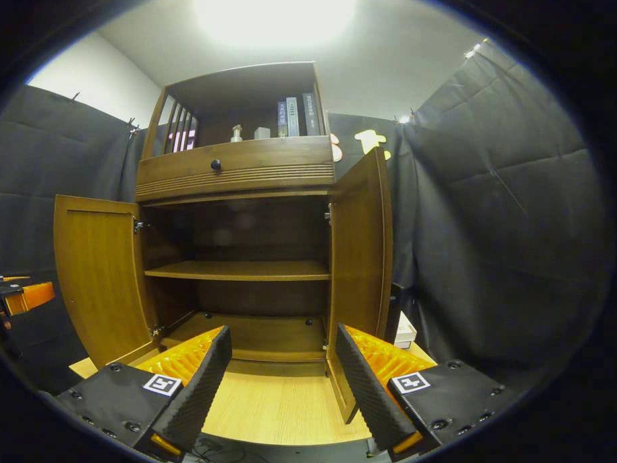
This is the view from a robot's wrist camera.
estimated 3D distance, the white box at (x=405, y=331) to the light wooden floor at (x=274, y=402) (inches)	18.3
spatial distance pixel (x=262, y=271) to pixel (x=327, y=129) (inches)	18.4
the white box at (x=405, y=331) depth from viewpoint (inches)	22.9
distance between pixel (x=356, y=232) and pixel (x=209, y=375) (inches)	10.3
